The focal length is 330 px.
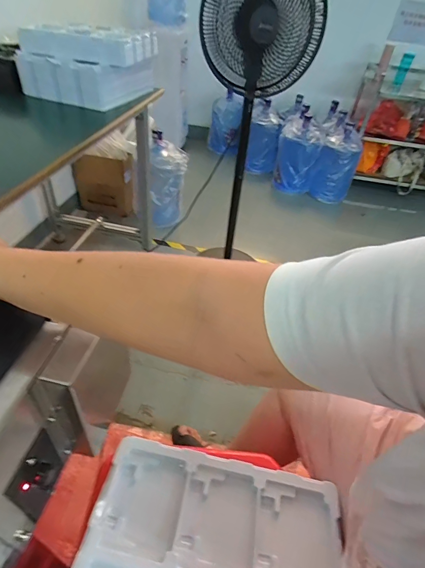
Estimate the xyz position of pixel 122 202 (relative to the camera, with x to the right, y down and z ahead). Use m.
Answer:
(-0.503, -0.457, 1.863)

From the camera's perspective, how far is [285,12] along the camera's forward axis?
0.904 metres

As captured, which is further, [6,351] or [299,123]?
[299,123]

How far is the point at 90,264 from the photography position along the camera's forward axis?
0.854 feet

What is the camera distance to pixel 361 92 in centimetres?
201.0

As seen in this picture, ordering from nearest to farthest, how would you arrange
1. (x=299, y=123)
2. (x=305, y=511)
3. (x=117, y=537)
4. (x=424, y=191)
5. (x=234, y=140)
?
(x=117, y=537), (x=305, y=511), (x=299, y=123), (x=424, y=191), (x=234, y=140)

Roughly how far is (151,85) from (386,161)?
67.46 inches

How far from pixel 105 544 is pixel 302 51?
1193 millimetres

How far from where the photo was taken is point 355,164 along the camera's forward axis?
2130mm

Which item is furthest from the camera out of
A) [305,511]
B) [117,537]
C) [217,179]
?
[217,179]

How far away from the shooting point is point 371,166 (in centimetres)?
219.0

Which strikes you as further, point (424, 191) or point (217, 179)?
point (424, 191)

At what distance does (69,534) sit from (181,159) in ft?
5.009

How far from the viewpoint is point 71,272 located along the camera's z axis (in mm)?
260

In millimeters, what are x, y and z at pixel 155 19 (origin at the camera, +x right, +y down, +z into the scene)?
(-364, -1684, 2116)

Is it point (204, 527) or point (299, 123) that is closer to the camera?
point (204, 527)

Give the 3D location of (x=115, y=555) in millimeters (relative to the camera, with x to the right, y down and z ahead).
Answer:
(-115, 323, 396)

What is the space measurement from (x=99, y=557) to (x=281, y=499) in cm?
24.2

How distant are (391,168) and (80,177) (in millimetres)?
1985

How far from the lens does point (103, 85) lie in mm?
975

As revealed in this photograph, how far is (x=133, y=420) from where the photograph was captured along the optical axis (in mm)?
1031

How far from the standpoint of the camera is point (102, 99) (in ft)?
3.295

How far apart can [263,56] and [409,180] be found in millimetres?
1799
